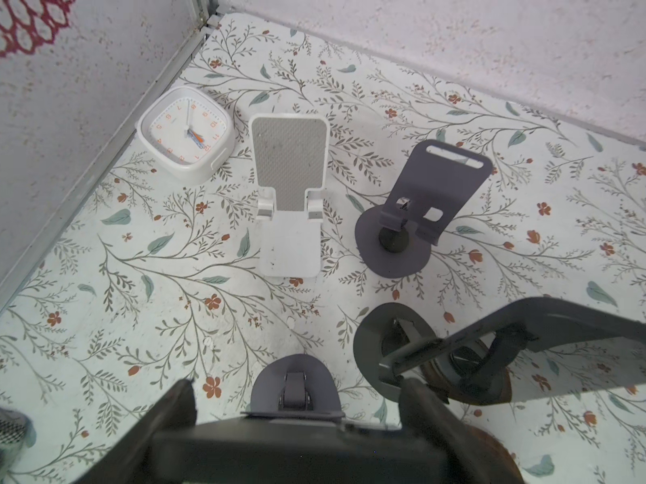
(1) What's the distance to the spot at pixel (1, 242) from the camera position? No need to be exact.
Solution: About 0.29 m.
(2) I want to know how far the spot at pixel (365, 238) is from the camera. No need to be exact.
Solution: About 0.31 m.
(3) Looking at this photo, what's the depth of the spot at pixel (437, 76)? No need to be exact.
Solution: About 0.39 m.
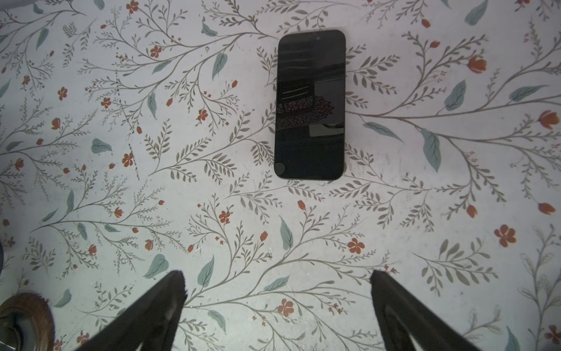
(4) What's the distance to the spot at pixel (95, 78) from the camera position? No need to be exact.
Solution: About 0.27 m.
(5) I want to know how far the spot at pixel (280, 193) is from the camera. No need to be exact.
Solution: About 0.21 m.
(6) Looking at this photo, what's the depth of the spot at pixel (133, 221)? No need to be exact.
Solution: About 0.24 m.
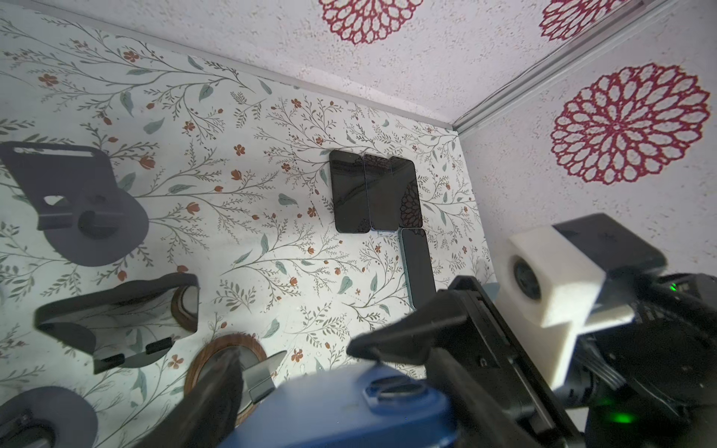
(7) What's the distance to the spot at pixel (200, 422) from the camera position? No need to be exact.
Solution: About 0.07 m.
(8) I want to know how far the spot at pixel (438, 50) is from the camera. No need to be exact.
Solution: About 0.51 m.
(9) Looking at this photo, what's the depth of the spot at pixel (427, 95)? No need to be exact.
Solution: About 0.62 m.
